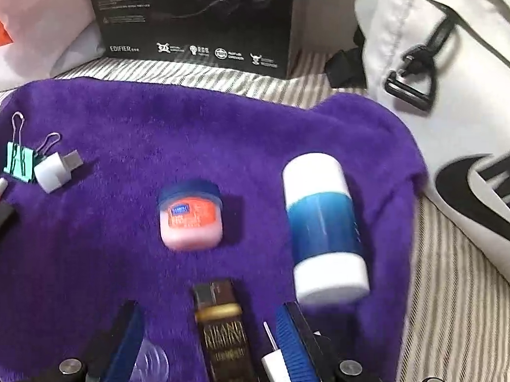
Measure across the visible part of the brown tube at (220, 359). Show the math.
Physical span ≈ 2.2 cm
Edge pixels: (204, 363), (251, 352)
Span in pixels = sqrt((251 - 204)^2 + (363 - 352)^2) = 48 px
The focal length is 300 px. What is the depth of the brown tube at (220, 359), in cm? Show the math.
Depth = focal length * physical span / span in pixels = 300 * 2.2 / 48 = 13.8 cm
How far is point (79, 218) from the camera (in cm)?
18.8
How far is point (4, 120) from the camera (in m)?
0.220
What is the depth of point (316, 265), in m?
0.128
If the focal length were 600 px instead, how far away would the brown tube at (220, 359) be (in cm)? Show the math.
Depth = focal length * physical span / span in pixels = 600 * 2.2 / 48 = 27.5 cm
